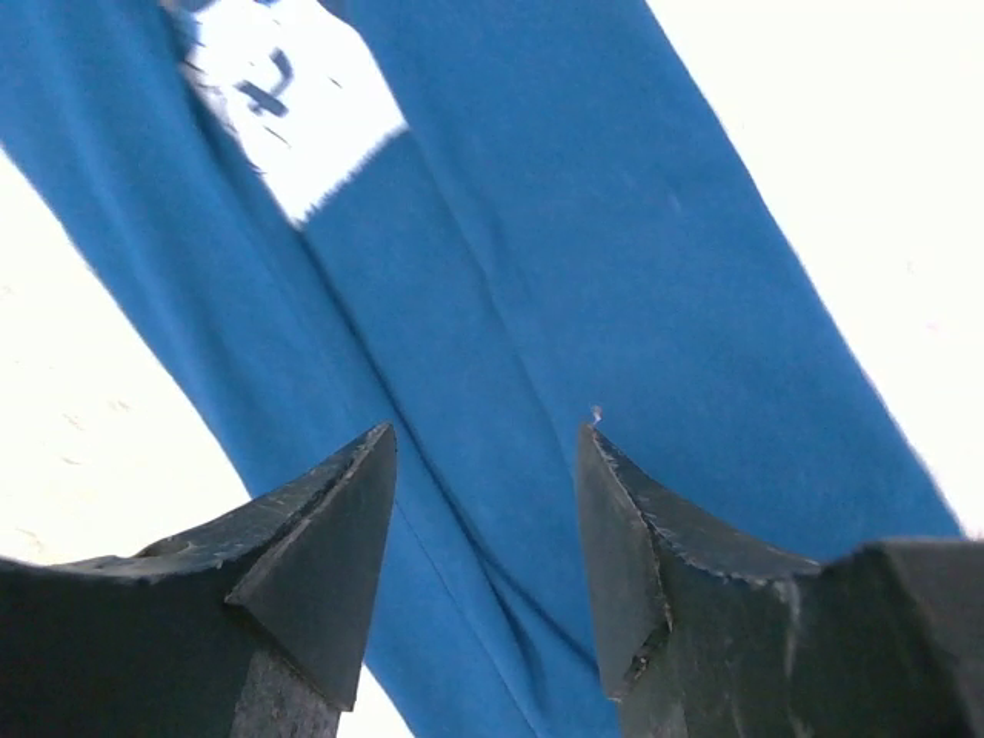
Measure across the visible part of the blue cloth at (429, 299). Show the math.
True span: about 23.1 cm
Opposite edges: (211, 429), (719, 127)
Span in pixels = sqrt((719 - 211)^2 + (429 - 127)^2) = 591 px
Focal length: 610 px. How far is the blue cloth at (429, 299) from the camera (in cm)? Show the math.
Distance = focal length * true span / span in pixels = 610 * 23.1 / 591 = 23.8 cm
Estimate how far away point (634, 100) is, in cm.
21.9
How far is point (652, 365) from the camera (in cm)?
23.5
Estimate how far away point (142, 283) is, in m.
0.245
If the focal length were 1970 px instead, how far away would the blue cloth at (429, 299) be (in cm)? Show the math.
Distance = focal length * true span / span in pixels = 1970 * 23.1 / 591 = 77.0 cm
